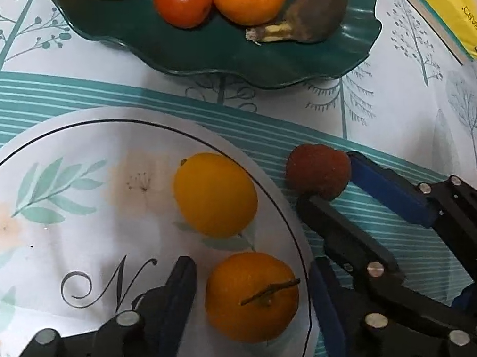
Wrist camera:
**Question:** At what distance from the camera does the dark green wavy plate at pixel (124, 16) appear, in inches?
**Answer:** ~4.8 inches

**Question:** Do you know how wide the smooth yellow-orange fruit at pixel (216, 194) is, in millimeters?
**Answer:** ~36 millimeters

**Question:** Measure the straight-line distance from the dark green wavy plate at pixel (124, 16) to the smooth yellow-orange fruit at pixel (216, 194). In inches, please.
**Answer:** ~4.3 inches

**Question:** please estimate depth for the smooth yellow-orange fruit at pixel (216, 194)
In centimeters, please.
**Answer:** ~11.0 centimeters

